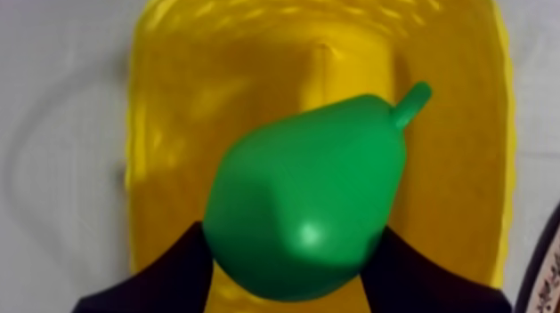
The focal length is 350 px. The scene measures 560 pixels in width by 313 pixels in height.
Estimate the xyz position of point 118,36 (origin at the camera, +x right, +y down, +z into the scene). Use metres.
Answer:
(-0.154, -0.114, 0.289)

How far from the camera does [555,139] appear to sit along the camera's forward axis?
0.235m

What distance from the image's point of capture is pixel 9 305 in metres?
0.317

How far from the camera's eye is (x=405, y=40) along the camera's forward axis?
223 mm

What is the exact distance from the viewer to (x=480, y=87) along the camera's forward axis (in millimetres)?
152

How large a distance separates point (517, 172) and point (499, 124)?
0.479 ft

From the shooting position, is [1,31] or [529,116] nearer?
[529,116]

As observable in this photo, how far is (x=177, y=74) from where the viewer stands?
20.1cm

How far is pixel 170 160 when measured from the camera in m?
0.199

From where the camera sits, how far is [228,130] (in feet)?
0.834

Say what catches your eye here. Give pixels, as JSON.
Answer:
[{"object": "pear", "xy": [308, 204]}]

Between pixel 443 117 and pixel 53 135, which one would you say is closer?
pixel 443 117

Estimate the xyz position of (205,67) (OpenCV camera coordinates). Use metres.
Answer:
(-0.051, -0.061, 0.227)

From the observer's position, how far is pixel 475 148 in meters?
0.157

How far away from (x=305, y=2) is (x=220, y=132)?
11.1 centimetres

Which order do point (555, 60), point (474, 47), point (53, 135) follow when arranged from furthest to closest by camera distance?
point (53, 135) → point (555, 60) → point (474, 47)

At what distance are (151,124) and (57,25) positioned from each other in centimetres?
24.6

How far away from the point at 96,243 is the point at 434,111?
31.2 centimetres
